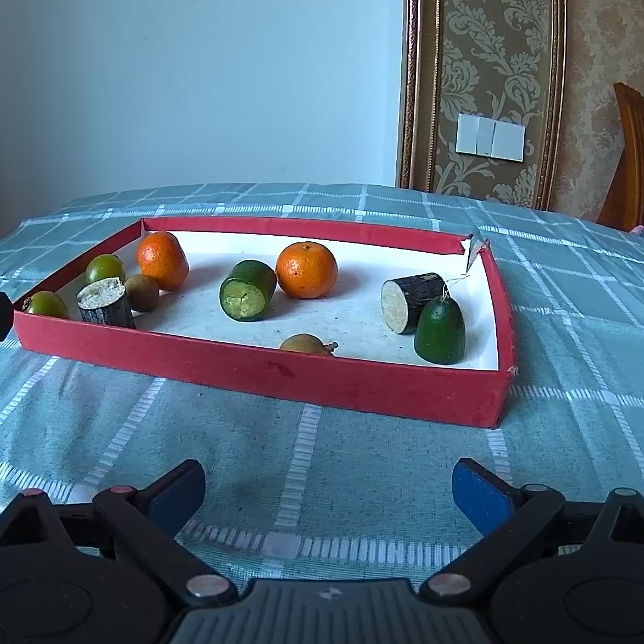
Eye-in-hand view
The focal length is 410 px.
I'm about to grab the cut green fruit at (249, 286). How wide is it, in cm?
About 3.2 cm
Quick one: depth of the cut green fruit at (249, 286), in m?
About 0.248 m
